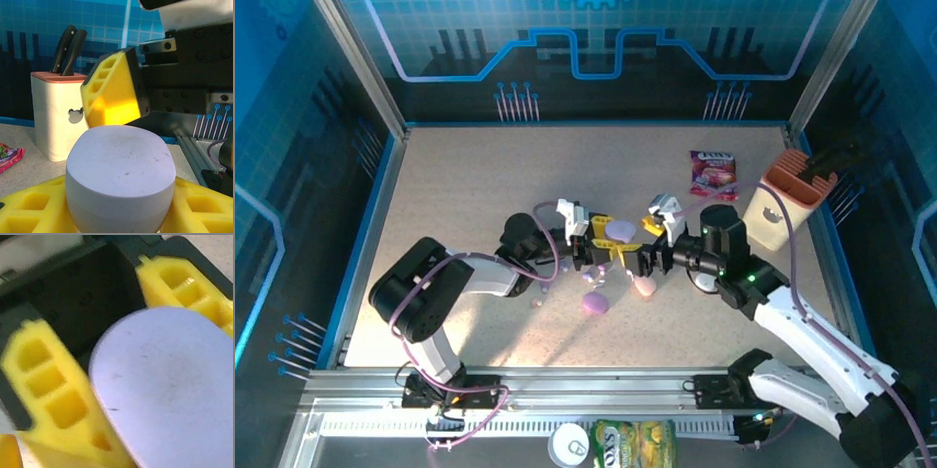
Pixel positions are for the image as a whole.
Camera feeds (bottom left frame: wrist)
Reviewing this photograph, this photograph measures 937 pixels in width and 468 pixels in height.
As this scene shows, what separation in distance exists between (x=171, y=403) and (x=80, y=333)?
0.284 feet

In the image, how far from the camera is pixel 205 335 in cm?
11.0

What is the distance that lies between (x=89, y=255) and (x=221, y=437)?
0.315 feet

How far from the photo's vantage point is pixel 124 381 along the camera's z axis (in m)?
0.109

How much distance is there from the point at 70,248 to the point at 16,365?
6.1 cm

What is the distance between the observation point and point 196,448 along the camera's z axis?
3.77 inches

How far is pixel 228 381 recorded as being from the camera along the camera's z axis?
101 millimetres

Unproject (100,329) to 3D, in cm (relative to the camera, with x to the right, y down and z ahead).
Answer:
(-0.7, -1.1, 18.4)

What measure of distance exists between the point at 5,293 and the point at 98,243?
4.2 cm

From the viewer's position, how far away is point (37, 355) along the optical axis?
0.138m

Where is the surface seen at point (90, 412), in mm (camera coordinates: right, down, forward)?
(-7, 18, 120)

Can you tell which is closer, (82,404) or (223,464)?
(223,464)

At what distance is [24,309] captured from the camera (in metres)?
0.145

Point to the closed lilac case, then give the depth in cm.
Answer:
[186,405], 10.0 cm

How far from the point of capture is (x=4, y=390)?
0.418 feet

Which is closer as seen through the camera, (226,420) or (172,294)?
(226,420)

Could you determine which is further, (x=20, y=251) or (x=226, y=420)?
(x=20, y=251)

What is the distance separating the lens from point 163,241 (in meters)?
0.153
